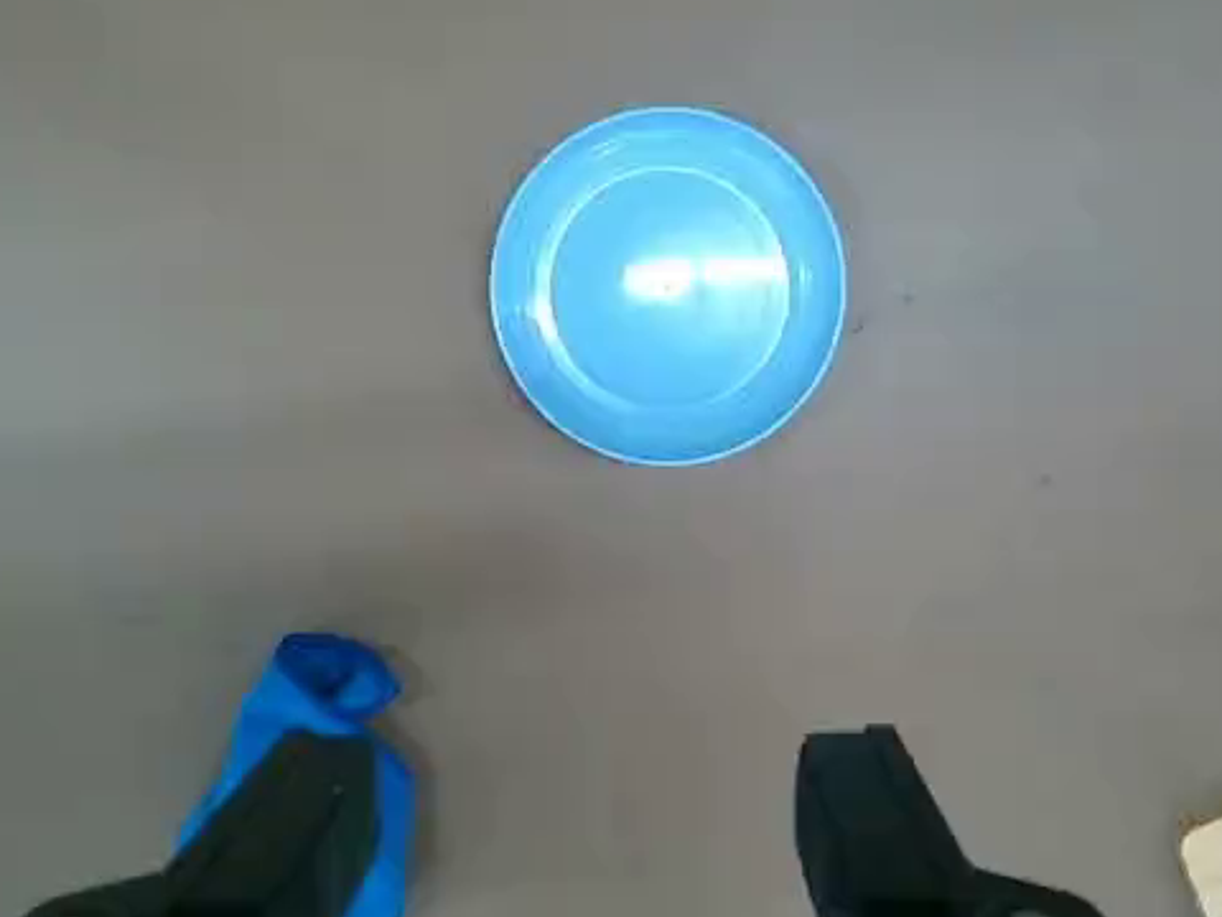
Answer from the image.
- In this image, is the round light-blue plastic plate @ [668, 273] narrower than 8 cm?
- No
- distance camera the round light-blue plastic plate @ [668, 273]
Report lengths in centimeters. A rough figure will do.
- About 56 cm from the camera.
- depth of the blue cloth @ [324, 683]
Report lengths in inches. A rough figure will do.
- 22 in.
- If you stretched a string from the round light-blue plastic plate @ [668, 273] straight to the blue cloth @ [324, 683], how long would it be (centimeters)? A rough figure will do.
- I get 31 cm.
